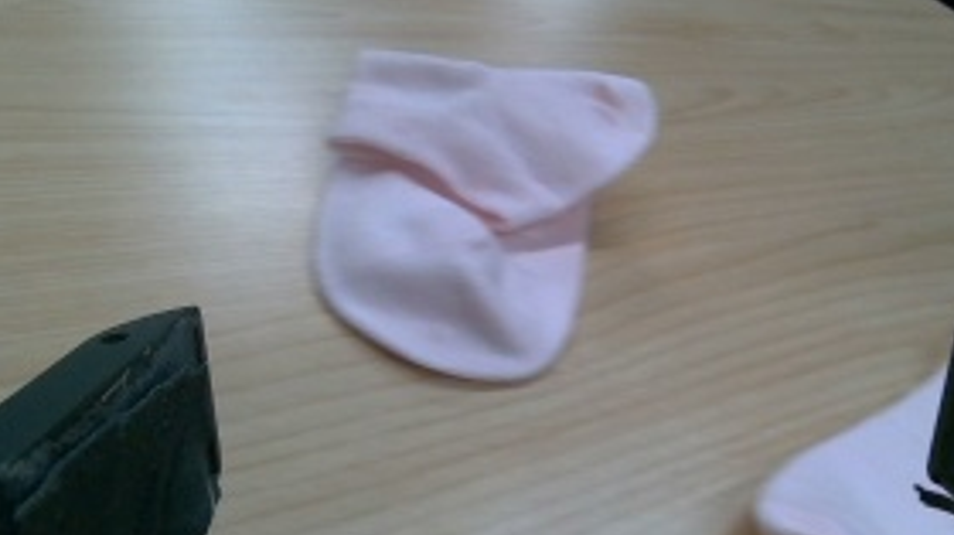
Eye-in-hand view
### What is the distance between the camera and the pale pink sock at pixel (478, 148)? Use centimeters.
21.0 centimeters

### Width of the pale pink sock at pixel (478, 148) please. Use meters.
0.076 meters

